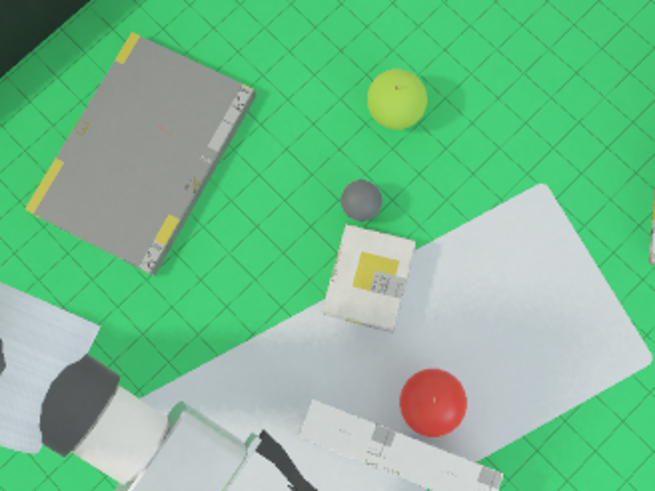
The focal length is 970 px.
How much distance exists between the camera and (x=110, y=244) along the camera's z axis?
1.008 meters

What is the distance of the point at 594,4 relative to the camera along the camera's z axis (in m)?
1.044

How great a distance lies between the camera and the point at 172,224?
3.305ft

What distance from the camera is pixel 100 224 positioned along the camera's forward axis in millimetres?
1014

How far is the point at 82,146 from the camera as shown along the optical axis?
3.395 ft

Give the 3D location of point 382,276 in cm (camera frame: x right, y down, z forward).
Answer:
(5.5, 3.1, 96.7)

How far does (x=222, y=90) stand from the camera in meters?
1.036

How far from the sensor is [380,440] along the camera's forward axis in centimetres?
91.5

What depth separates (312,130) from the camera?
1037 mm

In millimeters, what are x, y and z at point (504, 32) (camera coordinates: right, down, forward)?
(193, -232, 1045)

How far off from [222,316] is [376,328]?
0.158 metres
